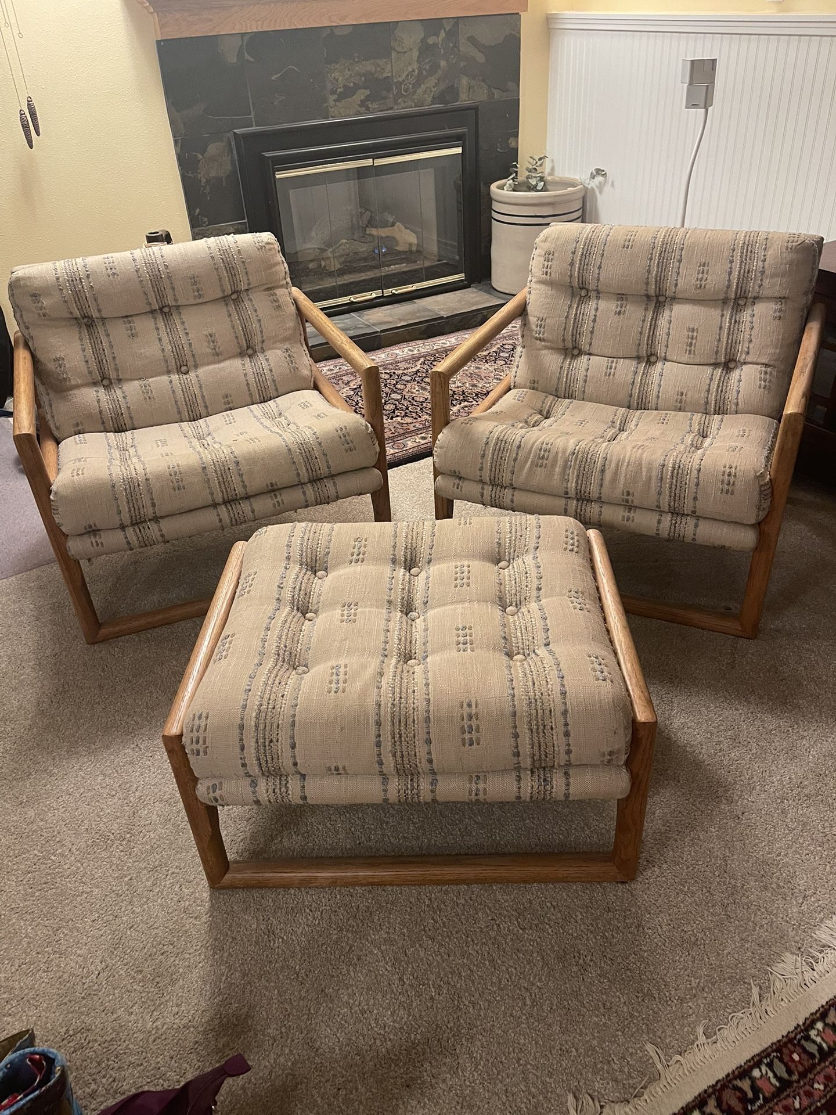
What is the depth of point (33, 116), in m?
3.229
